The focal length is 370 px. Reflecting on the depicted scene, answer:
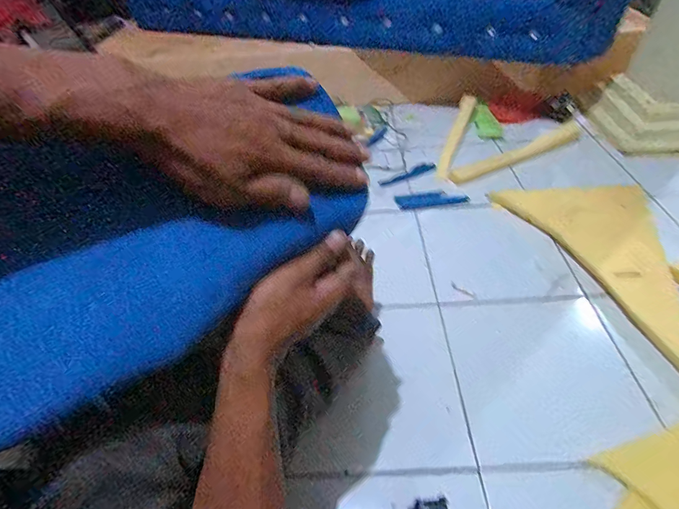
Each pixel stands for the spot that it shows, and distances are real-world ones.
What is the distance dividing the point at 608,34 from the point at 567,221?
658 mm

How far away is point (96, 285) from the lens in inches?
10.49

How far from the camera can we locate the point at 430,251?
2.840 feet

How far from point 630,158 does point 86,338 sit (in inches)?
50.74

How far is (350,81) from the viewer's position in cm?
131.9

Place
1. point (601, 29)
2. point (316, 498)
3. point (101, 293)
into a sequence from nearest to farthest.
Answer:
1. point (101, 293)
2. point (316, 498)
3. point (601, 29)

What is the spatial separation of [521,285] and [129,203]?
2.399 ft

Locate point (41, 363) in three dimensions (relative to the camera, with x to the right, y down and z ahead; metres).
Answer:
(-0.209, 0.076, 0.257)

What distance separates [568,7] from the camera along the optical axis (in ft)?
3.52

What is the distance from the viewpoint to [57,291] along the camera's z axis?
256 mm

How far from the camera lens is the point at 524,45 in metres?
1.15

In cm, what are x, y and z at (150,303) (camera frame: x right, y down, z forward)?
(-14.7, 3.8, 28.6)

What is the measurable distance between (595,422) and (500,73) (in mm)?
1086

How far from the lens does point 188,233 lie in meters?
0.28

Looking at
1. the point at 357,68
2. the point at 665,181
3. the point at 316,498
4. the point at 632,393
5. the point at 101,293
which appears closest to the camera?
the point at 101,293

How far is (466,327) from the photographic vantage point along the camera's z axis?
72.5 cm

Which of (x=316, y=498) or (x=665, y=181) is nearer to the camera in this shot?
(x=316, y=498)

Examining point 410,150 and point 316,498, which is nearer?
point 316,498

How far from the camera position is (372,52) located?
4.135 feet

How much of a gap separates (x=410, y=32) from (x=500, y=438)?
120.5 centimetres

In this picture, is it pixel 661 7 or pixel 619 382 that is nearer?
pixel 619 382

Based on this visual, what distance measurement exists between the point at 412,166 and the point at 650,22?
0.74m

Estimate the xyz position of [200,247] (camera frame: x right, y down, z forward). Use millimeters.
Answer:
(-109, -6, 288)
